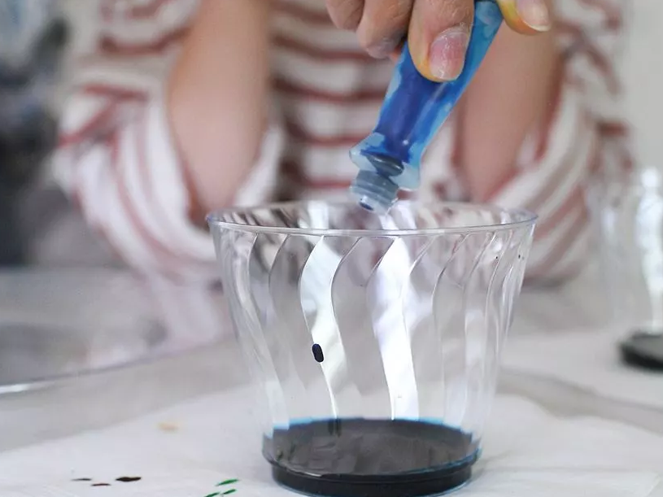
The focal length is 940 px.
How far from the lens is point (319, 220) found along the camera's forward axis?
0.93 ft

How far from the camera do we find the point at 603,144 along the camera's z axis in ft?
2.16

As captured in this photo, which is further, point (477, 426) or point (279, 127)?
point (279, 127)

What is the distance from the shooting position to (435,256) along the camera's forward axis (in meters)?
0.23

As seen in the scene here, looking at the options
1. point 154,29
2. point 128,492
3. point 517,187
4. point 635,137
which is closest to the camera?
point 128,492

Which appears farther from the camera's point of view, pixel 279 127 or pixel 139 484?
pixel 279 127

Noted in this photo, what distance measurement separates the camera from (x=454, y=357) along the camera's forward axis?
0.24 m

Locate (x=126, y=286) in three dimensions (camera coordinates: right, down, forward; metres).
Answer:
(-0.12, 0.02, 0.54)

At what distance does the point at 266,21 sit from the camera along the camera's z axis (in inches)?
23.6

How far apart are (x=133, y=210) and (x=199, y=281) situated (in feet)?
0.20

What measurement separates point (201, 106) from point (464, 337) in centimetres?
37

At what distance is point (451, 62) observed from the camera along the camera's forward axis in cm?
23

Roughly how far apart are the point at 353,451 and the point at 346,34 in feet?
1.46

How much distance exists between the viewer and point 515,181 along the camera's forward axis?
0.54m

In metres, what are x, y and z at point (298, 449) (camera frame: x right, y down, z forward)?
(-0.01, 0.05, 0.23)

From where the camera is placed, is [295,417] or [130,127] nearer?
[295,417]

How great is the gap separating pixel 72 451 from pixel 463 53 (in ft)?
0.48

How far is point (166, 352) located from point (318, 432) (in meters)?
0.16

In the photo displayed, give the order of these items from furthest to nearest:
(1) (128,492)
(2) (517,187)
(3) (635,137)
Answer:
(3) (635,137)
(2) (517,187)
(1) (128,492)

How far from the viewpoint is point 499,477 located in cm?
24

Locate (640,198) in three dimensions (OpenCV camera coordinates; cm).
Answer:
(14, -2, 43)

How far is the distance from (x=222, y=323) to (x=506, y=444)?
203 millimetres

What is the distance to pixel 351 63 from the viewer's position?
0.63 m
